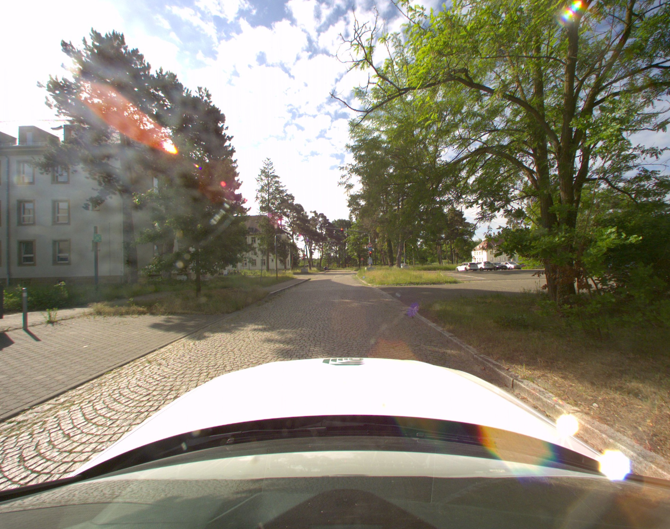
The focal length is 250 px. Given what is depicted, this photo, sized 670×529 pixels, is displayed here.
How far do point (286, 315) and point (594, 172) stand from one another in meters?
7.41

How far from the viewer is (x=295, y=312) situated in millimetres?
8319

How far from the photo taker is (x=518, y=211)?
4.41 meters

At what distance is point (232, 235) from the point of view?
1200cm

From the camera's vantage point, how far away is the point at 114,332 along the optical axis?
653 centimetres

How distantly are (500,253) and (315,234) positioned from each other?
5512 cm

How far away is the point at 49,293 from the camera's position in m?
10.5

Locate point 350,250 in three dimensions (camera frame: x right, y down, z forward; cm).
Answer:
(285, -349, 6926)

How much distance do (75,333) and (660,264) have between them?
13.3 metres

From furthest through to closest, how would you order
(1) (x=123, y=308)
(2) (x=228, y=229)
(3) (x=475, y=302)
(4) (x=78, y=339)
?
(2) (x=228, y=229), (1) (x=123, y=308), (3) (x=475, y=302), (4) (x=78, y=339)

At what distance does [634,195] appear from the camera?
6.77m

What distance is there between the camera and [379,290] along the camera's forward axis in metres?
15.2

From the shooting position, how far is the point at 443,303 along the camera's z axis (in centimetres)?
782

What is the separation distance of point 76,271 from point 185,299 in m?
19.3

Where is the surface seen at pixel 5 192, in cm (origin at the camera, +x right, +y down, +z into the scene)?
(-2899, -606, 2173)

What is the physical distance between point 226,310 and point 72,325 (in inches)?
161

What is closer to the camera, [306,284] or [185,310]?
[185,310]

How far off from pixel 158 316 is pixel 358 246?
194 ft

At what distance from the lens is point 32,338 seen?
237 inches

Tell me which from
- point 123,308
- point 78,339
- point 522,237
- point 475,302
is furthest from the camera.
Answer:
point 123,308

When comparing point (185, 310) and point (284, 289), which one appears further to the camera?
point (284, 289)

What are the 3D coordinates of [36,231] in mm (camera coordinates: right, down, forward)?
(-26188, -2705, 21654)
